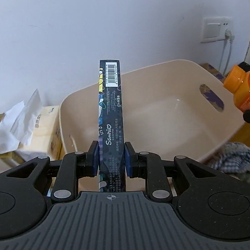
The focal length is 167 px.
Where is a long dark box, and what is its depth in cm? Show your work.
Position in the image: (111, 116)
Edge pixels: (98, 126), (123, 125)
Size in the image = sqrt((123 - 98)^2 + (126 - 125)^2) = 25 px
Real size ≈ 2.0 cm
Distance from the camera = focal length * real size / size in the image = 167 * 2.0 / 25 = 13.4 cm
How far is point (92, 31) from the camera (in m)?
0.321
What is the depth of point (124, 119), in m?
0.369
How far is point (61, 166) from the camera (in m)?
0.084
